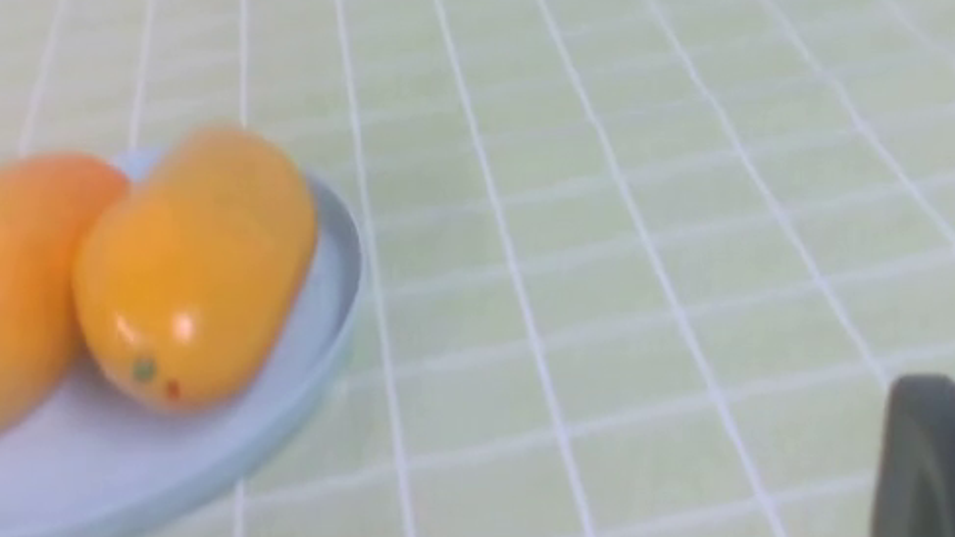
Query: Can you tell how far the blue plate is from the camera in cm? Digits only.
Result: 40.5
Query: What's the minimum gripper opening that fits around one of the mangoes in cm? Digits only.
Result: 6.3
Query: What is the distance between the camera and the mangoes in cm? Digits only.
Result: 36.4
